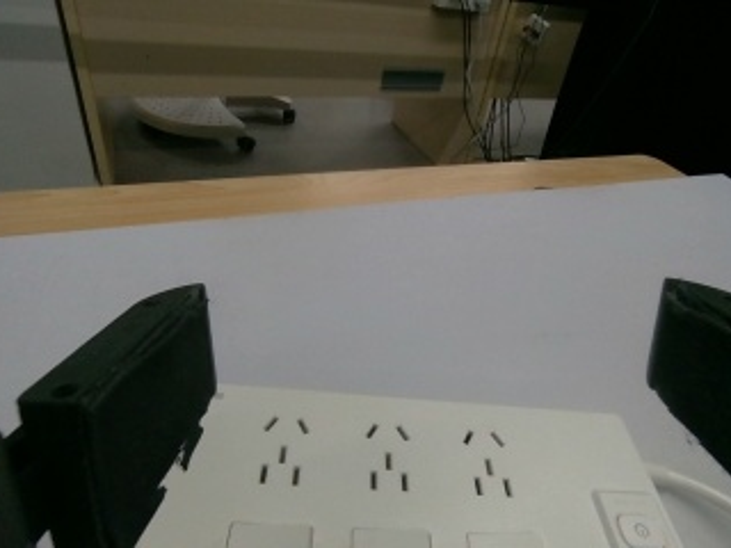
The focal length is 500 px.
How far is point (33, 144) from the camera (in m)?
1.183
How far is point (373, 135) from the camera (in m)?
2.027
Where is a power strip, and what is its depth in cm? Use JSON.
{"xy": [327, 471], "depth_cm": 20.2}
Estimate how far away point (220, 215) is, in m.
0.405
